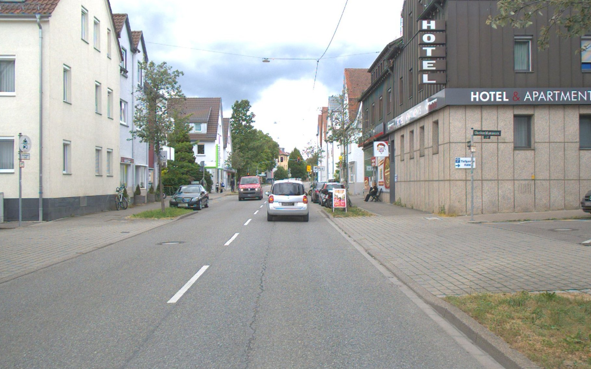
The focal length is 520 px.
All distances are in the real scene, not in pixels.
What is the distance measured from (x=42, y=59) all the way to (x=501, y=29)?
1955 centimetres

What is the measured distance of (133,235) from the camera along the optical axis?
16.2 m

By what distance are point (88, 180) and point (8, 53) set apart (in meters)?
6.26

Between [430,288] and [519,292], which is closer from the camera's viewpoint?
[519,292]

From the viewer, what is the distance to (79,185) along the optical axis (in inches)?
910

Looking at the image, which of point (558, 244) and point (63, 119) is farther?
point (63, 119)

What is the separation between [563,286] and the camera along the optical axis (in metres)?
7.37

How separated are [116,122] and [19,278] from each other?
66.8 ft

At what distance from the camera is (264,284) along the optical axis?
8013 mm

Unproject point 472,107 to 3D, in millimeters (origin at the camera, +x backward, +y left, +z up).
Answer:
(-20615, -6980, 2905)

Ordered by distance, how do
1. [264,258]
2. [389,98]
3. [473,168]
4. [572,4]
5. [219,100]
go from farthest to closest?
[219,100] → [389,98] → [473,168] → [264,258] → [572,4]

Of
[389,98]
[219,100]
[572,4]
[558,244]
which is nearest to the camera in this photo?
[572,4]

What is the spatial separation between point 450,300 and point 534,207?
15.8 m

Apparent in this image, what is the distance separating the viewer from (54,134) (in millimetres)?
20642

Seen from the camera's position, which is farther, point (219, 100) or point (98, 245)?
point (219, 100)

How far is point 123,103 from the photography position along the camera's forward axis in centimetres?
3085

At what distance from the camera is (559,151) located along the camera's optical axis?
20.7 meters

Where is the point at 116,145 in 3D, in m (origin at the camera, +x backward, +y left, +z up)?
(-28.24, 9.65, 2.02)

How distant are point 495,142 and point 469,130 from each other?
1141 mm

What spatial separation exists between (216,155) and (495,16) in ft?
220

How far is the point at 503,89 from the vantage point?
20443 mm

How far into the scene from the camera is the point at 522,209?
67.8ft

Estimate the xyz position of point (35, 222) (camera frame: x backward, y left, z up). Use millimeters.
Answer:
(-20259, 10062, -1394)
